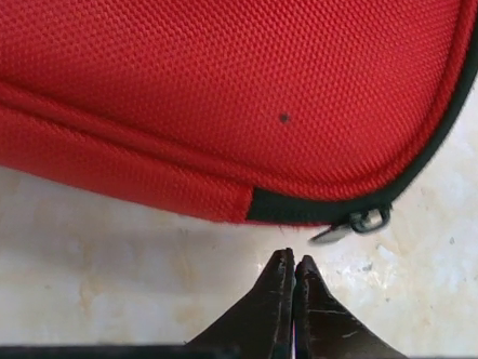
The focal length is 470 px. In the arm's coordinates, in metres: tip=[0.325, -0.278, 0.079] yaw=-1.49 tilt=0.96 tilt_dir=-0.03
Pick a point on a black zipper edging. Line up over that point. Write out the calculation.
Black zipper edging: pixel (282, 209)
Where the gripper would land: (269, 261)
Gap right in the image ≈ -0.007 m (measured parallel to the ground, though from here the point appears right of the landing spot)
Gap up in the image ≈ 0.017 m
Image right, in the arm's axes = (cos(yaw), sin(yaw)) = (cos(-1.49), sin(-1.49)) = (0.081, -0.997)
Image up, in the arm's axes = (-sin(yaw), cos(yaw)) = (0.997, 0.081)
Move = gap right * image right + gap up * image up = -0.007 * (0.081, -0.997) + 0.017 * (0.997, 0.081) = (0.016, 0.008) m
Target = tip + move = (0.325, -0.278) + (0.016, 0.008) = (0.341, -0.270) m
Length of the move = sqrt(0.016^2 + 0.008^2) = 0.018 m
Lined up before moving (within 0.02 m)? 0.018 < 0.02, so yes
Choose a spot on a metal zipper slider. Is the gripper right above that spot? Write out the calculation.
Metal zipper slider: pixel (362, 223)
Where the gripper would land: (269, 261)
Gap right in the image ≈ 0.015 m
Gap up in the image ≈ 0.013 m
Image right, in the arm's axes = (cos(yaw), sin(yaw)) = (cos(-1.49), sin(-1.49)) = (0.081, -0.997)
Image up, in the arm's axes = (-sin(yaw), cos(yaw)) = (0.997, 0.081)
Move = gap right * image right + gap up * image up = 0.015 * (0.081, -0.997) + 0.013 * (0.997, 0.081) = (0.014, -0.014) m
Target = tip + move = (0.325, -0.278) + (0.014, -0.014) = (0.339, -0.292) m
Length of the move = sqrt(0.014^2 + (-0.014)^2) = 0.01980 m
Lined up (within 0.02 m)? 0.01980 < 0.02, so yes
